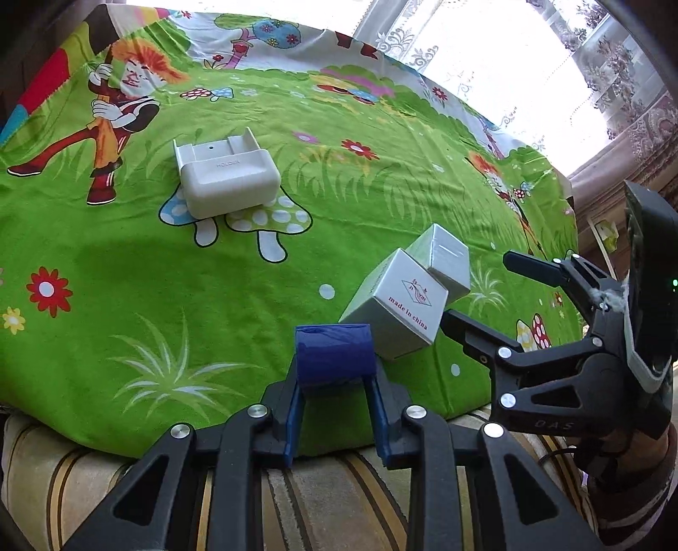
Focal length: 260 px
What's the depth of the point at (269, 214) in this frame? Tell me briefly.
164 mm, roughly.
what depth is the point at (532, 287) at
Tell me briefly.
Looks like 281 mm.
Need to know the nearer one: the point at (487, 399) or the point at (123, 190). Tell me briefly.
The point at (123, 190).
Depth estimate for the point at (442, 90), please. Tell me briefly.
It's 445 mm away.
